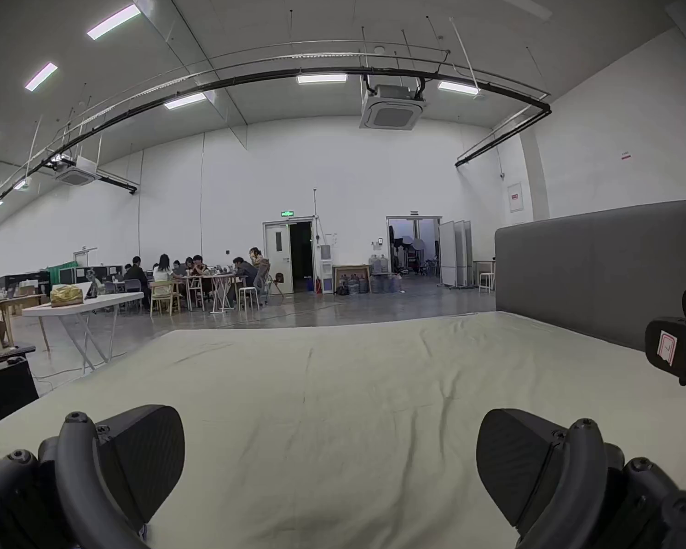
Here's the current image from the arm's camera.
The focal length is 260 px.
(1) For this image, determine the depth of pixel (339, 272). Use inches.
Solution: Approx. 280.6 in.
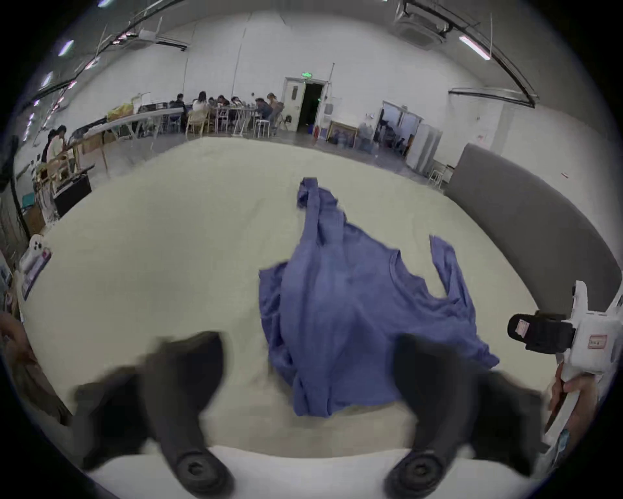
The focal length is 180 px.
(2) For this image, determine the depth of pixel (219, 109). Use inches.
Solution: Approx. 145.5 in.
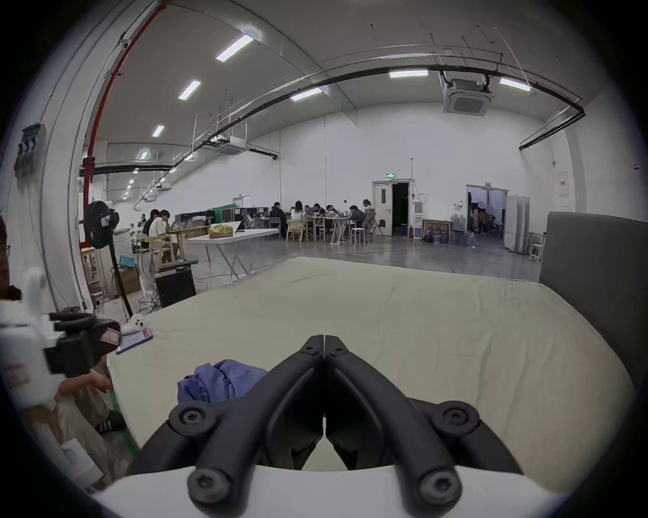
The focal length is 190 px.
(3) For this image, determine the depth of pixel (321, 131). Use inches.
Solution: Approx. 286.2 in.
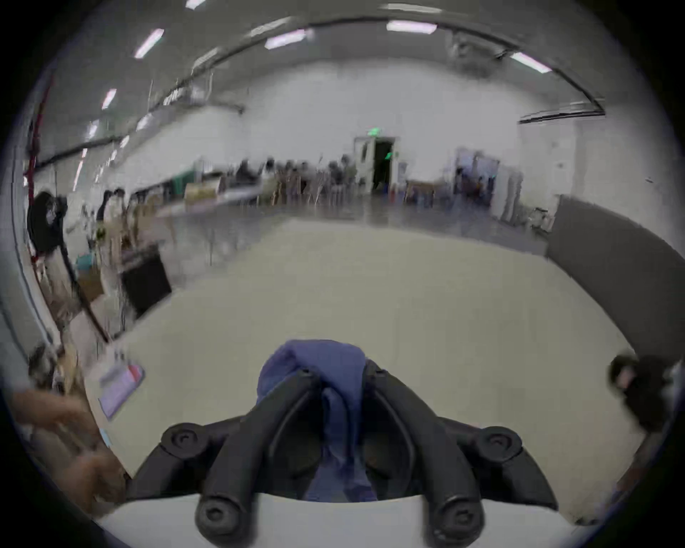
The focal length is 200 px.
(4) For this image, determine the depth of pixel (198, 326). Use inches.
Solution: Approx. 18.9 in.
